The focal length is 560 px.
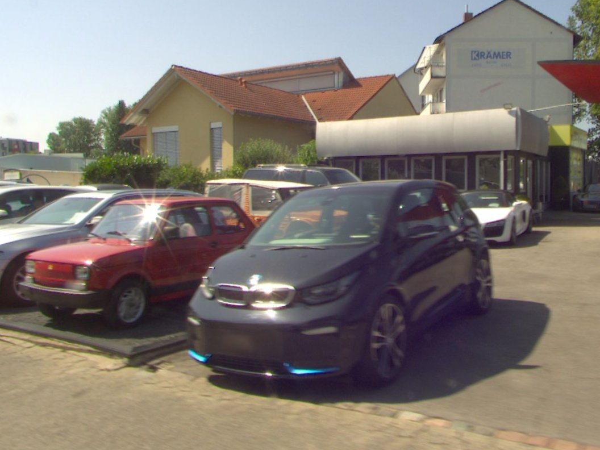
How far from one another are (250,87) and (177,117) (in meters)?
4.33

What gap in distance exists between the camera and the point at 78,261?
5954 millimetres

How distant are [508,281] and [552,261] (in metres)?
2.41

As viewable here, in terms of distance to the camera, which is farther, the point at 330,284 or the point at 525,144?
the point at 525,144

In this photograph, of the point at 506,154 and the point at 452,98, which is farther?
the point at 452,98

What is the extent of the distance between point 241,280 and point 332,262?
0.72 meters

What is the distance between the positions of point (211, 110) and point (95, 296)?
70.4 ft

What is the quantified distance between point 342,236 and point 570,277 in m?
4.60

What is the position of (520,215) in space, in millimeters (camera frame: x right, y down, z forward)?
(5462, -236, 13360)

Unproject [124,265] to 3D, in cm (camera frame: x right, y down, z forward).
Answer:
(-179, 39, 600)

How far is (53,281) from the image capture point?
6094 mm

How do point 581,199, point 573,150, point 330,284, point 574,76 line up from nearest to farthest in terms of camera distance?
point 330,284
point 574,76
point 581,199
point 573,150

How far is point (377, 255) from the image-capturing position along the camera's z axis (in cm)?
444

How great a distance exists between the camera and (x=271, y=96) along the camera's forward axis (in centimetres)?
2985

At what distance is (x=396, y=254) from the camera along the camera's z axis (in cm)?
466

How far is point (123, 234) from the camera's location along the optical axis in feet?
24.1

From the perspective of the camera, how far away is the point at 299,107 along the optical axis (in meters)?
30.9

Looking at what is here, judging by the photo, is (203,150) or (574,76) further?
(203,150)

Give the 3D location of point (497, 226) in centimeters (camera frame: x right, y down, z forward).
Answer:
(444, 3, 1219)

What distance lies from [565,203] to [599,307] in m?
22.3

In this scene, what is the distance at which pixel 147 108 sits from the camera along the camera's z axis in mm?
28529

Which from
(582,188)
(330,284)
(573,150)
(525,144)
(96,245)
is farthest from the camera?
(582,188)

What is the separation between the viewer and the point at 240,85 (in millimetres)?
29020
